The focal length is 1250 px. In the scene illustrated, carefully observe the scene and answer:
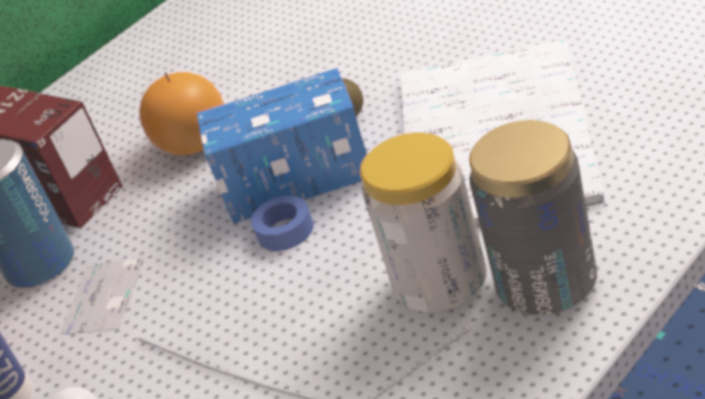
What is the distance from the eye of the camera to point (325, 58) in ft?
4.266

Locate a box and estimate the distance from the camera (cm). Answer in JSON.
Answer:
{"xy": [282, 144], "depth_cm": 108.3}

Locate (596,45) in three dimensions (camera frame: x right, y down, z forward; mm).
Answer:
(235, -149, 1196)

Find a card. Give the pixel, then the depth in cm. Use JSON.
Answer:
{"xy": [103, 297], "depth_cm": 108.8}

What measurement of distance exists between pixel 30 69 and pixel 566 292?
0.746 meters

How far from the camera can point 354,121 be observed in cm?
108.4

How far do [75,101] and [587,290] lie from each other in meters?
0.505

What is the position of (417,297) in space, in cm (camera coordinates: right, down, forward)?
(5.0, 7.5, 95.6)

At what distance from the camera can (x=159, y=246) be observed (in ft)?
3.689

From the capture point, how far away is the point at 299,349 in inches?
38.49

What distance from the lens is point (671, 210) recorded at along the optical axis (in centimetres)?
99.1

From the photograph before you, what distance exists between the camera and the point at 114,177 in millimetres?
1198

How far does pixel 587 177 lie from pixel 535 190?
7.31 inches

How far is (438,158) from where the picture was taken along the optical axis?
910 millimetres

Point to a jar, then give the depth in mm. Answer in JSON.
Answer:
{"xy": [423, 221], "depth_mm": 905}

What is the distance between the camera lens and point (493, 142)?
0.897 metres
